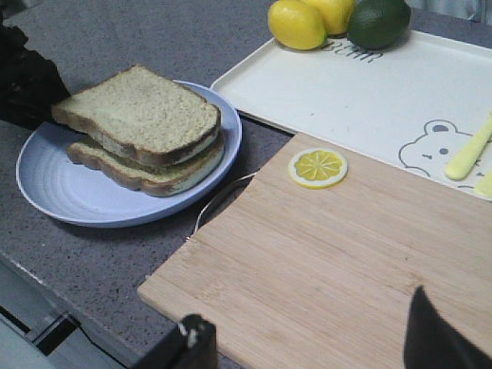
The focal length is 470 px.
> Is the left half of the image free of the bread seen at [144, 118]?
no
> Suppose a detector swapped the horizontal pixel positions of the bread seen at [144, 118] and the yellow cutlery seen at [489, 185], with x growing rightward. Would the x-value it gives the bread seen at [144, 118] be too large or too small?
too large
